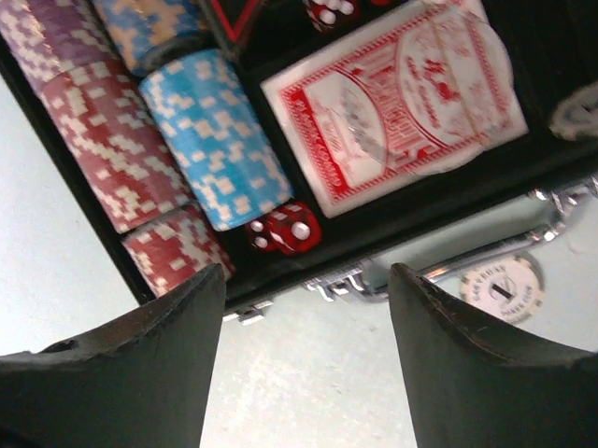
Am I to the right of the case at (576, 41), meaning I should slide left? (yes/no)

no

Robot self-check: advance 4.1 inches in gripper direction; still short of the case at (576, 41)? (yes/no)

no

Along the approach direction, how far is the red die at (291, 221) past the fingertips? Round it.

3 centimeters

